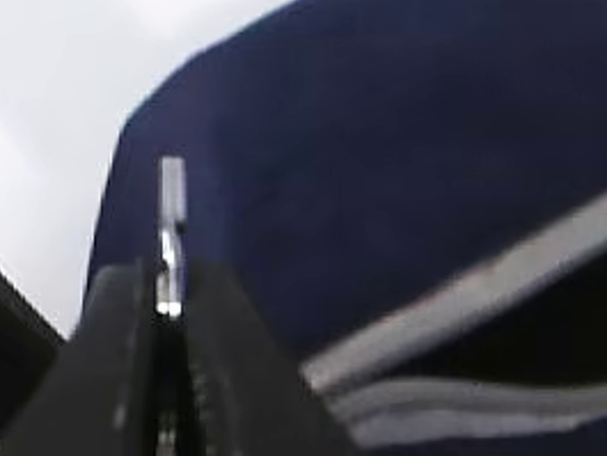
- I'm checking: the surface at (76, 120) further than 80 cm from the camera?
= no
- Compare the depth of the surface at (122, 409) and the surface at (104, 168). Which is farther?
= surface at (104, 168)
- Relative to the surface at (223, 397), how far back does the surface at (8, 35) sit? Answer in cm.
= 46
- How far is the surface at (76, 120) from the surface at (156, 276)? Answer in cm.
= 40
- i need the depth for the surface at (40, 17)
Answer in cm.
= 56
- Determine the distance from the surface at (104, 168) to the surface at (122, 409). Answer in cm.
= 40
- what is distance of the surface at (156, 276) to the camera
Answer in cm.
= 11
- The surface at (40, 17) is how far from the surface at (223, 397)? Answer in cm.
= 50
